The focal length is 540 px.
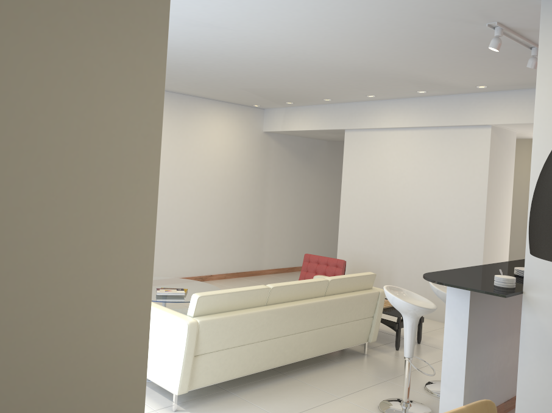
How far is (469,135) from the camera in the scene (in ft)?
24.1

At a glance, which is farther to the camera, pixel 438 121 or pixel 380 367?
pixel 438 121

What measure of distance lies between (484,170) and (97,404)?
635 centimetres

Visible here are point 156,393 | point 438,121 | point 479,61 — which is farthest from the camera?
point 438,121

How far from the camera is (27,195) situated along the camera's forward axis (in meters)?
1.75

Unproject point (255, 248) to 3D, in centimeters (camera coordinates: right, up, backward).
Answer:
(-39, -80, -1034)

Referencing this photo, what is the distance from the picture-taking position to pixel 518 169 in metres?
10.2

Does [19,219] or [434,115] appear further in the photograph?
[434,115]

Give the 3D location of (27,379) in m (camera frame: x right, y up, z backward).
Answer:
(-0.82, -0.57, -1.80)

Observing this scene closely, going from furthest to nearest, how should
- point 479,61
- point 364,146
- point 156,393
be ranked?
1. point 364,146
2. point 479,61
3. point 156,393

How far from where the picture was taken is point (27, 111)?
1724mm

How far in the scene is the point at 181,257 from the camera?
30.1 feet

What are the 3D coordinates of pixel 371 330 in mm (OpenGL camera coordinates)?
(1038, -1340, -5890)

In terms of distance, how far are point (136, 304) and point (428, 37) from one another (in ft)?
12.2

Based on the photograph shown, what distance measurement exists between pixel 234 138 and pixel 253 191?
1.09 m

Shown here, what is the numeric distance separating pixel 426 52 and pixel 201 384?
367 centimetres

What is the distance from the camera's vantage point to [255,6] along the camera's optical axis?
4.15 meters

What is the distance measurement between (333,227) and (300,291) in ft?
22.7

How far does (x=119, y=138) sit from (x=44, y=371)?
2.73 feet

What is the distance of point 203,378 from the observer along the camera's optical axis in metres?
4.38

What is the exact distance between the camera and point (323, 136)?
10.5 meters

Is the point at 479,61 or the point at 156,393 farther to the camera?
the point at 479,61

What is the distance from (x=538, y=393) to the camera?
357 centimetres
